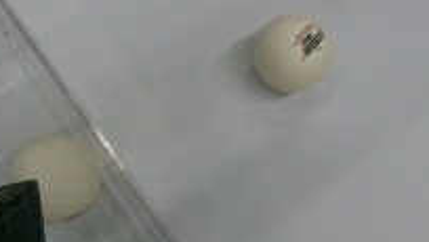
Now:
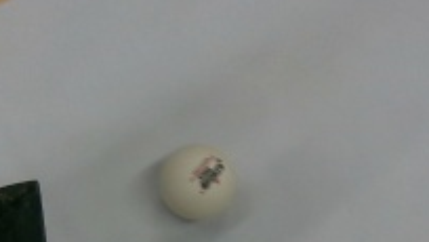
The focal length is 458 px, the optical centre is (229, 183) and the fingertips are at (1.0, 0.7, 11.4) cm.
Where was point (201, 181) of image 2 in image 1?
[302, 47]
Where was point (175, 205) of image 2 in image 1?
[270, 73]
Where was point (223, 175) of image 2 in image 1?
[323, 44]
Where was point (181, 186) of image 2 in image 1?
[281, 51]
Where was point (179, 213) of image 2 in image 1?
[272, 83]
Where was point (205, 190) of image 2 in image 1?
[306, 56]
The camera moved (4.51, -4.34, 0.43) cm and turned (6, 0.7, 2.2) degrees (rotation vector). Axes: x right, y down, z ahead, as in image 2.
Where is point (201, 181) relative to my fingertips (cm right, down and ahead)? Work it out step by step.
Match in image 1: (302, 47)
Lens distortion: small
Without the rotation = (302, 47) rotated by (-6, -0.7, -2.2) degrees = (290, 95)
Disparity in x = 290 - 201 = 89 px
Pixels from centre = 290 - 229 = 61 px
Depth = (focal length * move right - pixels from centre * move ahead) / disparity = (458 * 4.51 - 61 * 0.43) / 89 = (2065.58 - 26.23) / 89 = 2039.35 / 89 = 22.9 cm
Right of the camera = (x - centre x) * depth / focal length = (201 - 229) * 22.9 / 458 = -1.4 cm
Down from the camera = (y - centre y) * depth / focal length = (181 - 183) * 22.9 / 458 = -0.1 cm
Offset = (right, down, depth) - fingertips = (-1.4, -0.1, 22.9) - (1.0, 0.7, 11.4) = (-2.4, -0.8, 11.5) cm
Between the fingers? no
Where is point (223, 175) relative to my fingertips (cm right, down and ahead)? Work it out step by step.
Match in image 1: (323, 44)
Lens distortion: small
Without the rotation = (323, 44) rotated by (-6, -0.7, -2.2) degrees = (310, 92)
Disparity in x = 310 - 223 = 87 px
Pixels from centre = 310 - 229 = 81 px
Depth = (focal length * move right - pixels from centre * move ahead) / disparity = (458 * 4.51 - 81 * 0.43) / 87 = (2065.58 - 34.83) / 87 = 2030.75 / 87 = 23.3 cm
Right of the camera = (x - centre x) * depth / focal length = (223 - 229) * 23.3 / 458 = -0.3 cm
Down from the camera = (y - centre y) * depth / focal length = (175 - 183) * 23.3 / 458 = -0.4 cm
Offset = (right, down, depth) - fingertips = (-0.3, -0.4, 23.3) - (1.0, 0.7, 11.4) = (-1.3, -1.1, 11.9) cm
Between the fingers? no
